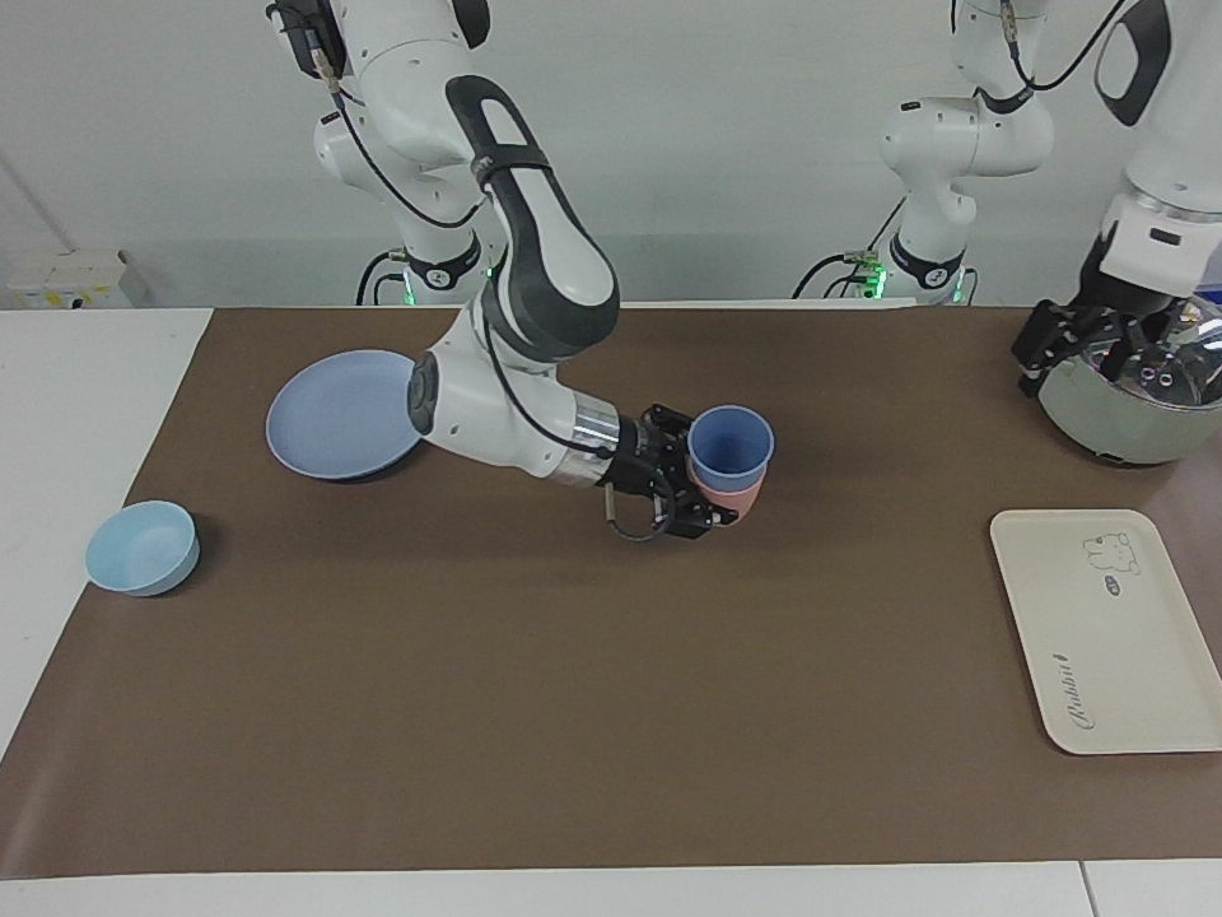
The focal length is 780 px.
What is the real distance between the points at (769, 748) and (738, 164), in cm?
133.2
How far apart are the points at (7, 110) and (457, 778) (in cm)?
170.4
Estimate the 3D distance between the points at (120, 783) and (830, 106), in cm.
163.3
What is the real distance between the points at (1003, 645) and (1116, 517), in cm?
25.6
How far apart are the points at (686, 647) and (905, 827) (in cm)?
29.8
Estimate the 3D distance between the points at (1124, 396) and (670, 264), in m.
1.23
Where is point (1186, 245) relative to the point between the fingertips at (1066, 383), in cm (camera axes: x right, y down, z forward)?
-0.6, -8.0, -19.3
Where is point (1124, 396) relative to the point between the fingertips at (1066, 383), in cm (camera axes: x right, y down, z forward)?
19.3, -0.7, 24.7
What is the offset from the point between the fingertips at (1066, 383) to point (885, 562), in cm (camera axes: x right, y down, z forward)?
-11.4, 20.3, 24.0
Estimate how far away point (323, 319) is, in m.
1.21
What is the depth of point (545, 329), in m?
0.64
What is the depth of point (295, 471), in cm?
104.6
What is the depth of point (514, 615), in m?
0.94
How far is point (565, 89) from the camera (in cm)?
160.0
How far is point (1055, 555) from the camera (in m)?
0.99
